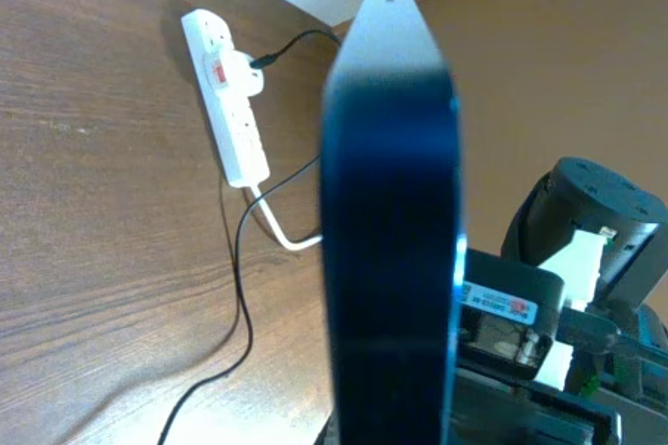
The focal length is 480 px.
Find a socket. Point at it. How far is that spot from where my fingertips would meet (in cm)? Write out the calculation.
Where the fingertips would meet: at (388, 414), depth ≈ 9.5 cm
Socket: at (229, 80), depth ≈ 53.0 cm
Forward = object depth - fingertip depth = 53.0 - 9.5 = 43.5 cm
Right of the fingertips ≈ -18.0 cm
Down from the fingertips ≈ -21.6 cm
Straight-line distance = sqrt(forward^2 + right^2 + down^2) = sqrt(43.5^2 + (-18.0)^2 + (-21.6)^2) = 51.8 cm
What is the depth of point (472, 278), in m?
0.16
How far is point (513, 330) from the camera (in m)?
0.16
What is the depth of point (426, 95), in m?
0.05
